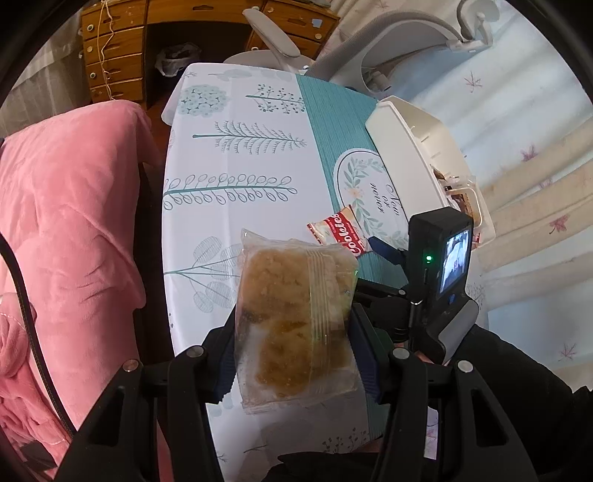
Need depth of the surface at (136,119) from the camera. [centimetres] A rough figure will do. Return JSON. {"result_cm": 38}
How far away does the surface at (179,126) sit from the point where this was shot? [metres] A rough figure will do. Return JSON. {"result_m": 0.24}
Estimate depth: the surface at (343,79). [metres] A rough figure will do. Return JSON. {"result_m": 0.48}
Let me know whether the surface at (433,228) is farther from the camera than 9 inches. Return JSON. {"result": false}
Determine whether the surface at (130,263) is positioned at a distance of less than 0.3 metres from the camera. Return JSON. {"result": false}
